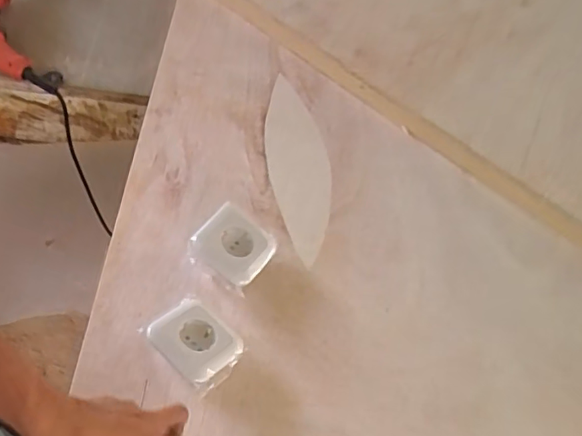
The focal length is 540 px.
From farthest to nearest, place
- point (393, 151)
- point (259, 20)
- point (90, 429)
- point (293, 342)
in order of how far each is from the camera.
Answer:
point (259, 20)
point (393, 151)
point (293, 342)
point (90, 429)

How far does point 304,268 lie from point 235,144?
0.690 ft

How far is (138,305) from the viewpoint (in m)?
0.573

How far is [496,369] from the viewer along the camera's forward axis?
0.606 m

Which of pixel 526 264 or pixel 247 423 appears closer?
pixel 247 423

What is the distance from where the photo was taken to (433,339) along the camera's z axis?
0.616 meters

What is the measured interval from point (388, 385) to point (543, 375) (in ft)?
0.576

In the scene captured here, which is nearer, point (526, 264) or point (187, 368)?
point (187, 368)

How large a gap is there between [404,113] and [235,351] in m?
0.460

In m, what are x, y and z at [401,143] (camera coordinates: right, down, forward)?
(0.151, -0.101, 0.797)

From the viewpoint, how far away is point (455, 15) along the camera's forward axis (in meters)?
0.909

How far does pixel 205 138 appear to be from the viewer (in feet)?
2.418

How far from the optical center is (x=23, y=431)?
35.5 centimetres

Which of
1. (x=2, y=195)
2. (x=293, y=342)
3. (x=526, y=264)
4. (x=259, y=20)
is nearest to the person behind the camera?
(x=293, y=342)

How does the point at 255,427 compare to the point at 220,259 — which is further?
the point at 220,259

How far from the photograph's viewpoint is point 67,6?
3.036ft

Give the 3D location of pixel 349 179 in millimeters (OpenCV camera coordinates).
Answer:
(75, -49, 748)

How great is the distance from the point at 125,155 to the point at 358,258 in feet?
1.568

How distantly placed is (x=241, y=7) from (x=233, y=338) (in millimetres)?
587

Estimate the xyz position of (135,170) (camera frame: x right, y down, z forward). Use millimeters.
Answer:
(-208, -62, 701)

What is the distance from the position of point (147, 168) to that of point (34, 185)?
0.431 m

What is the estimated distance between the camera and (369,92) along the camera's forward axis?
824 millimetres

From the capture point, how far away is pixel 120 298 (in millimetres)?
574
